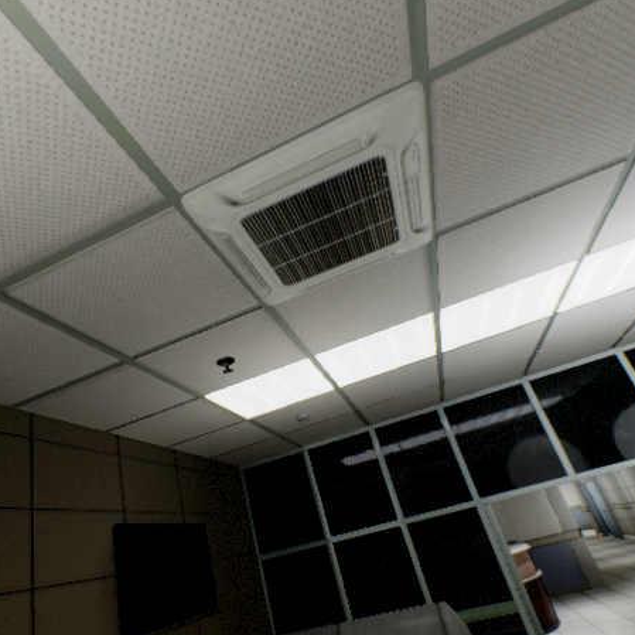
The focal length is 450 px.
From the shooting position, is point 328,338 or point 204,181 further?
point 328,338

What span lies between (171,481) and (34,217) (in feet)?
11.9

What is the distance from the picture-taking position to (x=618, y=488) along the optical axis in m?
15.9

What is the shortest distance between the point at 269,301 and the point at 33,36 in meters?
1.64

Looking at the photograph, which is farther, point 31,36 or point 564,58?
point 564,58

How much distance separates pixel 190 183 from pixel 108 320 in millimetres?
1043

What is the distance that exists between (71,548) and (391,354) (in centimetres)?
295

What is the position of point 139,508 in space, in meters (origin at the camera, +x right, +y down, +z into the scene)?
(-1.65, 1.77, 3.87)

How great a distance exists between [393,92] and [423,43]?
170 millimetres

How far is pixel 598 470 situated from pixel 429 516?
195 centimetres

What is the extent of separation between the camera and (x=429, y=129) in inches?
76.9

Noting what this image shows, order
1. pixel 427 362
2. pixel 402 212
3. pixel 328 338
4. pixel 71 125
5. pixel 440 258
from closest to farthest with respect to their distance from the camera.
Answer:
pixel 71 125 < pixel 402 212 < pixel 440 258 < pixel 328 338 < pixel 427 362

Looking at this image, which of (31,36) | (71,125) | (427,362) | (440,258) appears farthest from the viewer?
(427,362)

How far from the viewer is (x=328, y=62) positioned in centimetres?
155

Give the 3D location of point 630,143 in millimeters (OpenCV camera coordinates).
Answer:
(1456, -808, 2422)

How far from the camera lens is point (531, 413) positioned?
5866 millimetres

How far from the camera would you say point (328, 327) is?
323 cm

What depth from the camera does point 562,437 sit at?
568 centimetres

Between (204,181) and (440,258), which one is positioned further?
(440,258)

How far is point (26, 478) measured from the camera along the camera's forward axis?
283 centimetres

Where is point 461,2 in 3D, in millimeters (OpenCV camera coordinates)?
(424, -954, 1532)

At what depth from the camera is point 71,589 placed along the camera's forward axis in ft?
9.28

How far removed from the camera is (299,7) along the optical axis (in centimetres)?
138
